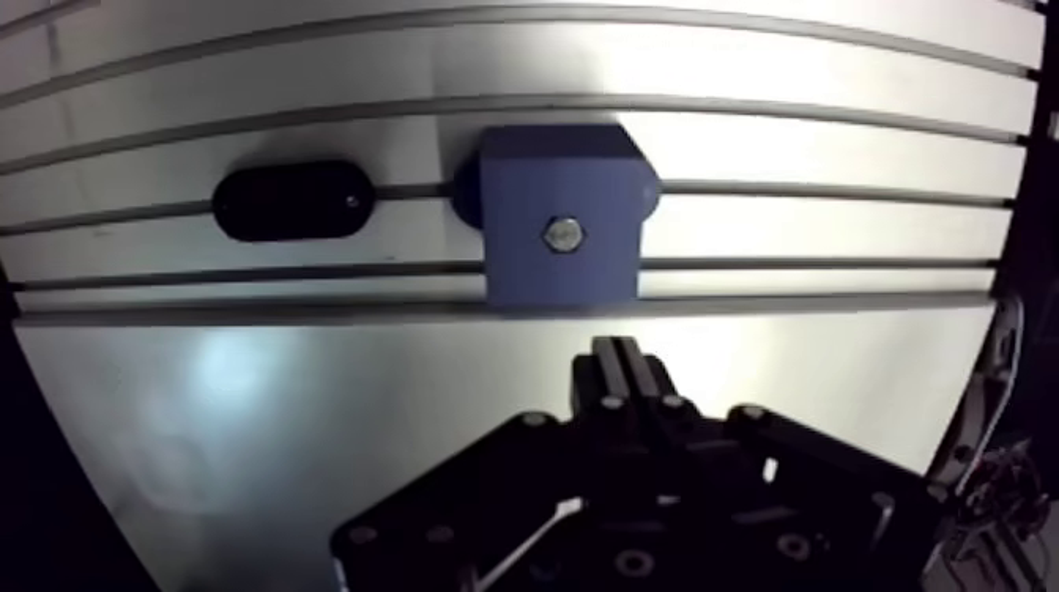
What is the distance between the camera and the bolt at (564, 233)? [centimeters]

27.9 cm.

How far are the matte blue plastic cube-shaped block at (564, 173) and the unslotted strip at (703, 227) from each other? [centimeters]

12.6 cm.

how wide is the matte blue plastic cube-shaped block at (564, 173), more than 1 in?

Yes.

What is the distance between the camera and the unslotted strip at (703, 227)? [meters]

0.350 m.

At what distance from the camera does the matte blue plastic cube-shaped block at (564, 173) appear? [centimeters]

26.6 cm.

